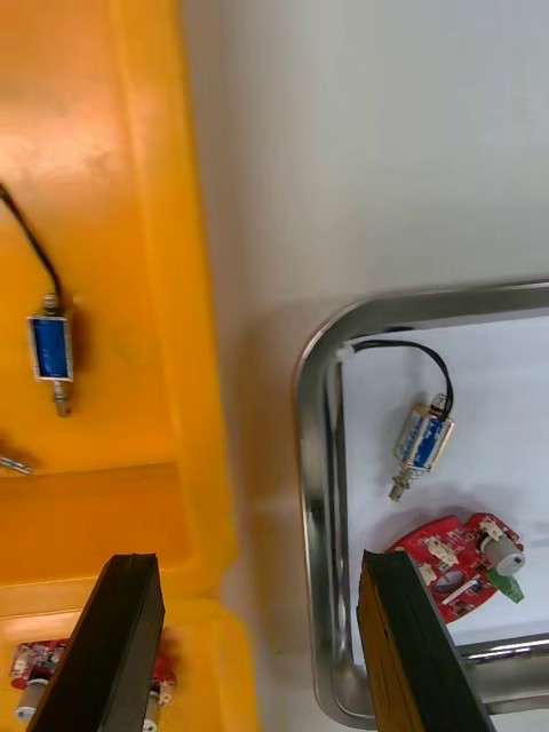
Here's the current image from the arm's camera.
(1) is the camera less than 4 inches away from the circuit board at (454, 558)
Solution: no
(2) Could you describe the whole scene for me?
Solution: A gripper's two dark fingers reach in from the bottom, over a pale surface. On the left is an orange bin with compartments holding small parts, and on the right is a shiny metal tray. Both hold a small blue and silver component with a black lead, along with red circuit boards.
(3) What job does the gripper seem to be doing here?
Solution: Probably sorting or moving electronic parts
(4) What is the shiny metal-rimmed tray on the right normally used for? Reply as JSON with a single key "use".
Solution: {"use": "holding and organizing small items"}
